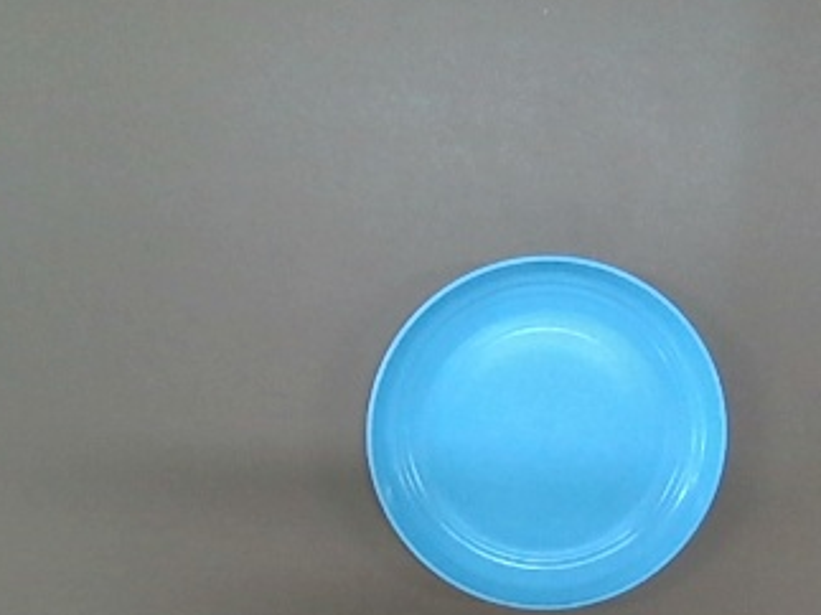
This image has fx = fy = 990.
The blue plate at column 547, row 433 less wide than 0.3 m? Format: JSON
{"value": true}

